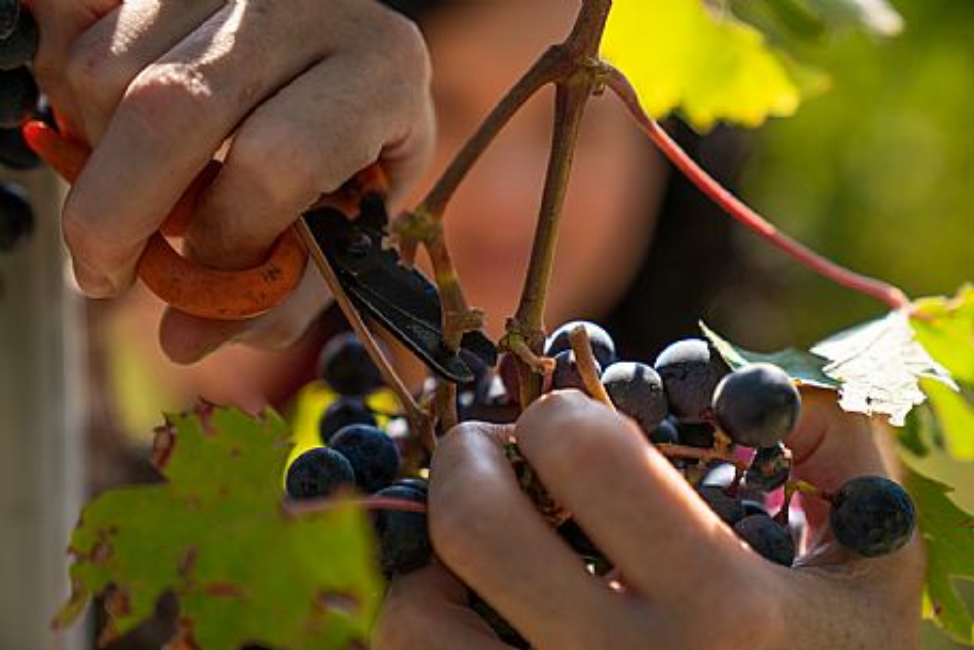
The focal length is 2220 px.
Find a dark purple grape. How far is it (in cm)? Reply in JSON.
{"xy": [872, 516], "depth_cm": 37.7}
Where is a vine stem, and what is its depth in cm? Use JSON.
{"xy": [744, 209], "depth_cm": 41.7}
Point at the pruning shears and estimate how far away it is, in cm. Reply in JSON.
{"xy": [288, 254], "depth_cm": 39.7}
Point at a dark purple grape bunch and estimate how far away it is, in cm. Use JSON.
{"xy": [734, 425], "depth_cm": 36.9}
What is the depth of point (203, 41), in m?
0.383
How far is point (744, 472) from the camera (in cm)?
38.4
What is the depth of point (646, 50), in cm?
51.9
